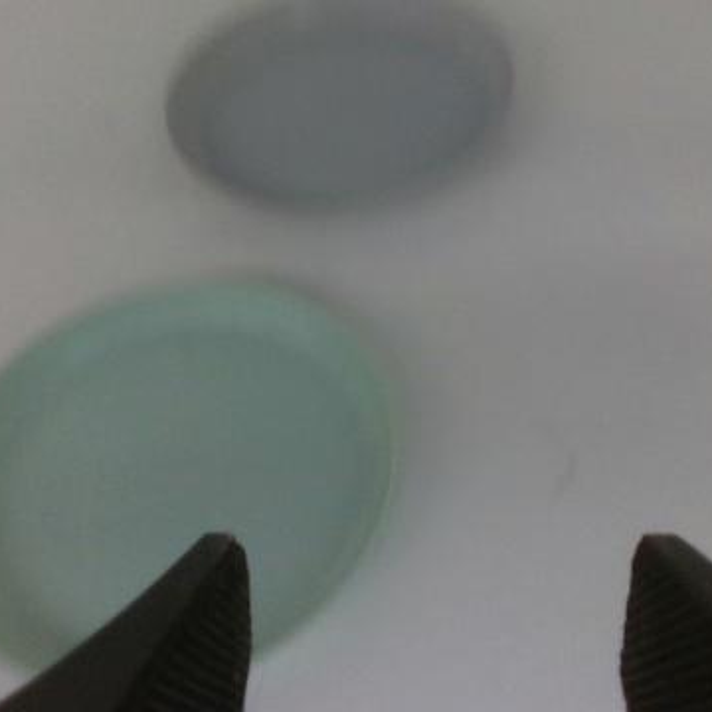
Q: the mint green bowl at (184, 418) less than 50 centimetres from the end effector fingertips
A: Yes
